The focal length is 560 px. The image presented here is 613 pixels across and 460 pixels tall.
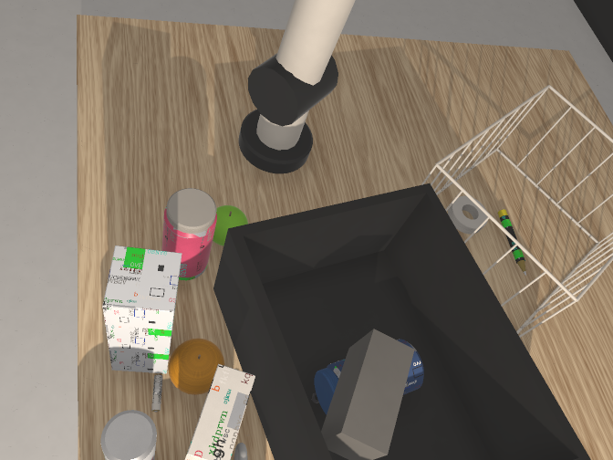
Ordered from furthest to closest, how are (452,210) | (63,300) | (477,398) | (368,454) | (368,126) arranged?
(63,300)
(368,126)
(452,210)
(477,398)
(368,454)

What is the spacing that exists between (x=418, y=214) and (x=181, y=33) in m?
0.588

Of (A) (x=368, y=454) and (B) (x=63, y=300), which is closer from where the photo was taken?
(A) (x=368, y=454)

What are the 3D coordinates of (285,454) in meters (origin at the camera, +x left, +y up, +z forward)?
(0.024, -0.262, 0.654)

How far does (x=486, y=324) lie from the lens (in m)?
0.718

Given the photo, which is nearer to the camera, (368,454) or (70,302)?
(368,454)

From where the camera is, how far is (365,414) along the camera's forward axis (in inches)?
23.75

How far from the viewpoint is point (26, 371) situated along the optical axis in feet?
4.950

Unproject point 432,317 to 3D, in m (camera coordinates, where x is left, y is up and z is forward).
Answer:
(-0.188, -0.130, 0.826)

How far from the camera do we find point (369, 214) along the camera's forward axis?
76.3 cm

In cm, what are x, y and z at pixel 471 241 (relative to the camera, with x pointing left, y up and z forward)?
(-28.9, -2.0, 97.1)

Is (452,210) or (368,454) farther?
(452,210)

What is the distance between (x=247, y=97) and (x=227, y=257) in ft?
1.385

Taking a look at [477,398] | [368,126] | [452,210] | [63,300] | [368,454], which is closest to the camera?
[368,454]

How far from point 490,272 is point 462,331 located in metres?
0.214

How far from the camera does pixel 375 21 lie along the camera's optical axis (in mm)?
2678

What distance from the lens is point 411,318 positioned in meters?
0.859

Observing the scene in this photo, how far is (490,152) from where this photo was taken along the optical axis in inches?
43.05

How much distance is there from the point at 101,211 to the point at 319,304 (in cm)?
35.0

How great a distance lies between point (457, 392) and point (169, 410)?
1.337 ft

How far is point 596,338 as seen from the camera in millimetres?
929

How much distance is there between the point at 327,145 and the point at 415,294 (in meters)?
0.320

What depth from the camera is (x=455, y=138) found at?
1.097m
